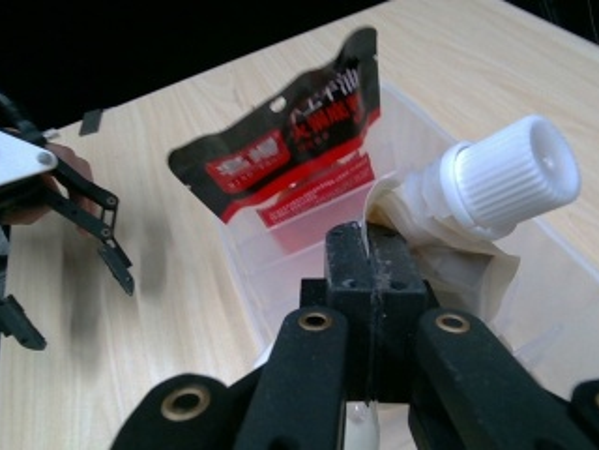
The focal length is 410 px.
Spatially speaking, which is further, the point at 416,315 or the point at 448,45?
the point at 448,45

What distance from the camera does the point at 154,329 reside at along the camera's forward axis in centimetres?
29.8

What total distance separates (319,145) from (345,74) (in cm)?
4.1

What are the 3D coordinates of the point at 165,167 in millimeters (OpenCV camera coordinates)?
(-133, -57, 414)

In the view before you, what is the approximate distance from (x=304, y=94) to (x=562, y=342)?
6.91 inches

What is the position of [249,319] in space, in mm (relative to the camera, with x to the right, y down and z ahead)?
(-34, 66, 286)

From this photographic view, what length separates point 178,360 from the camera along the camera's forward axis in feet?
0.912

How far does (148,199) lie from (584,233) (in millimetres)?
360

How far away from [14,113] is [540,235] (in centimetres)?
28.9

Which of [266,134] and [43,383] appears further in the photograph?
[43,383]

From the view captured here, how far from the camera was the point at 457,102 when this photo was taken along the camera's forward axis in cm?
38.8

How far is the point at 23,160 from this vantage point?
0.218m

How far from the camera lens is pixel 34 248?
0.378 meters

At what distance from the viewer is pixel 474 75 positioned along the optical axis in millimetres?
408

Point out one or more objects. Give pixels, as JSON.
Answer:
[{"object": "white ribbed screw cap", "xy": [511, 173]}, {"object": "pale spouted pouch", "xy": [448, 229]}]

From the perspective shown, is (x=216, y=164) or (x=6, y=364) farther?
(x=6, y=364)

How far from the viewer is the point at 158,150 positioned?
17.06 inches

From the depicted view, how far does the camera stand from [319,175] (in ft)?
0.787
